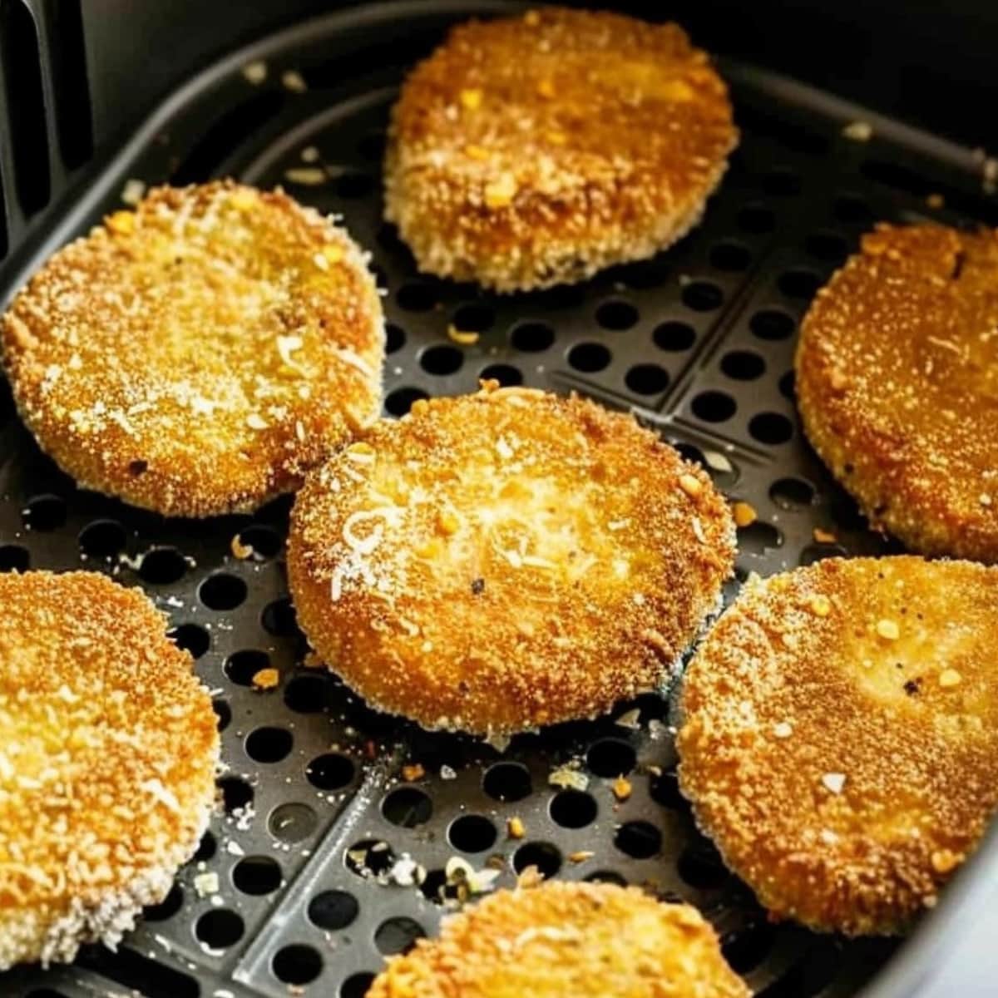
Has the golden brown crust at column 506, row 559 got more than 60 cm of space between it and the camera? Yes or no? No.
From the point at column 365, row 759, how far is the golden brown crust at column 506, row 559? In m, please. About 0.038 m.
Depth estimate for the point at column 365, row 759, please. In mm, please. About 450 mm.
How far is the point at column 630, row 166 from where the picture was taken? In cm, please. About 51.2 cm.
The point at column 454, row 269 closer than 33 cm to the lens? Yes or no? No.
